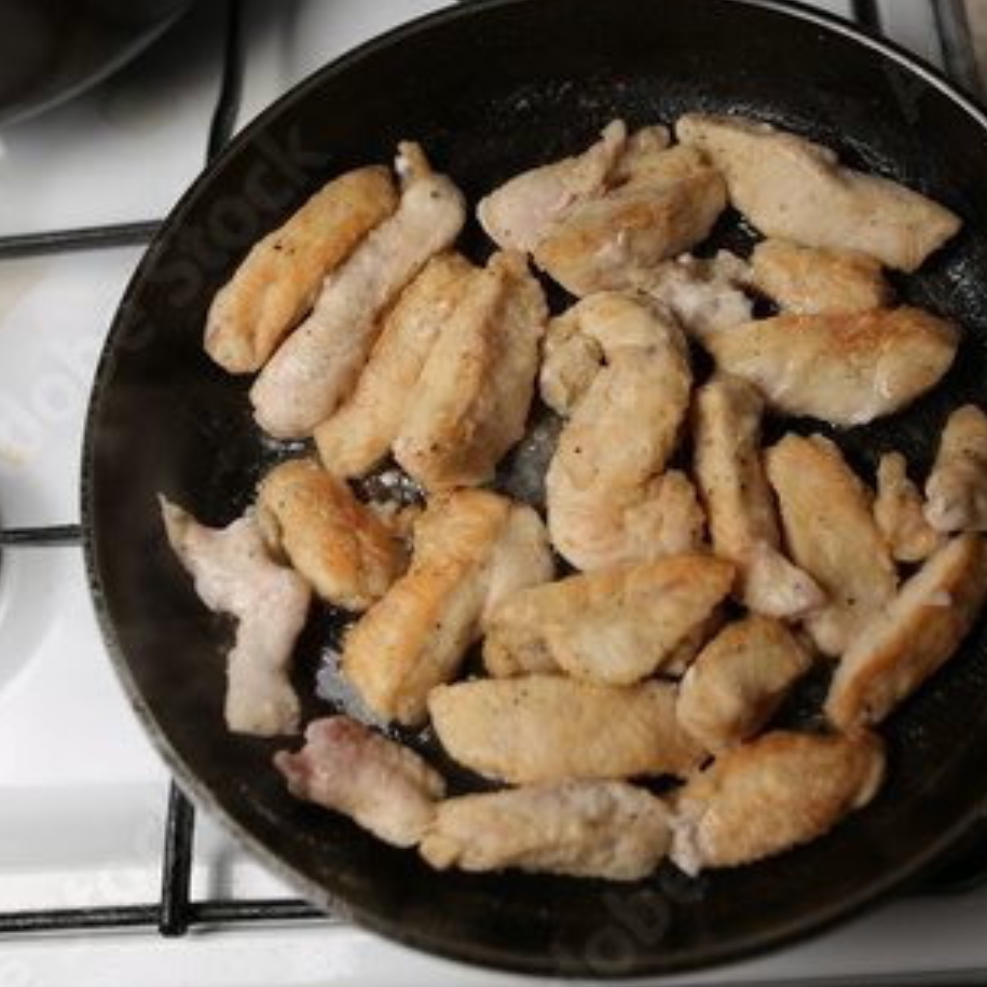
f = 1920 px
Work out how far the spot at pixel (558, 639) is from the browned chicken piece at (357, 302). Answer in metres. 0.111 metres.
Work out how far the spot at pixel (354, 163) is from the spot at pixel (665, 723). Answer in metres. 0.180 metres.
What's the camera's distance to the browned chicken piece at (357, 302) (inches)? 20.0 inches.
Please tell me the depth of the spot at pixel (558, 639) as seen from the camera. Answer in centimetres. 46.3 centimetres.
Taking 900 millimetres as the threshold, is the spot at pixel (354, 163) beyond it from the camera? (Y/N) N.
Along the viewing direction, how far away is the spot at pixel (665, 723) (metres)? 0.460 metres.
